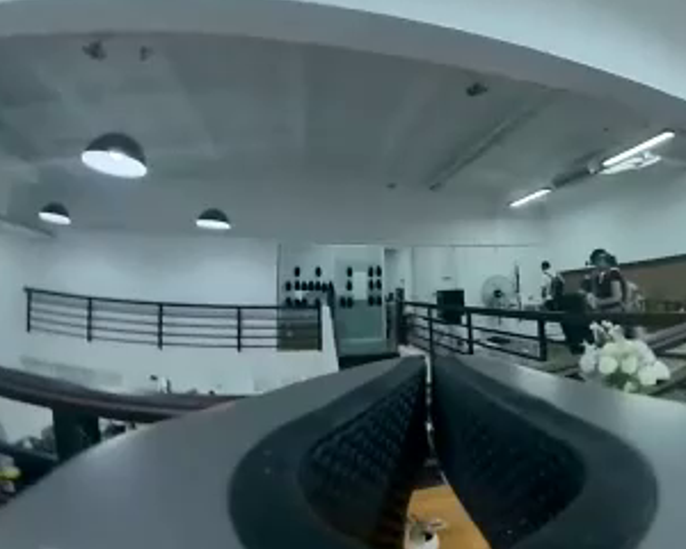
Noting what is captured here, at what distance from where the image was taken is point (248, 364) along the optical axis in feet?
21.315

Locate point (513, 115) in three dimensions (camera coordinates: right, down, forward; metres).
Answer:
(2.176, -2.013, 3.753)

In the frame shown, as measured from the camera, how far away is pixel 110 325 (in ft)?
20.636

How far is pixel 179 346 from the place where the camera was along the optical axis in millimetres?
6411

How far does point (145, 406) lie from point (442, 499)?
2.432 feet

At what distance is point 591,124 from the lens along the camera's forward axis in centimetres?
358.9

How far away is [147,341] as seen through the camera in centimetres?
633.1

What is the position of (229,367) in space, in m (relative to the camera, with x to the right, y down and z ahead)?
(-2.055, 1.705, 6.466)

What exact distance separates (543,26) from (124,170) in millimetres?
2983

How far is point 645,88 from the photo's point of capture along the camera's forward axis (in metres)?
1.043

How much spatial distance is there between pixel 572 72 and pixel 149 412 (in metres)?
1.845

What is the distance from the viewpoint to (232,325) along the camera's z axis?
6.681 m

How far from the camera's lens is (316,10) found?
898mm

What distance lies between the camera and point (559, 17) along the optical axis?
0.987 m

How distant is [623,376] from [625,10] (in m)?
1.863

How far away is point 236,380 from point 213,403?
5991 millimetres

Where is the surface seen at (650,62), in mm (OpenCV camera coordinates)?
(1486, -976, 1042)
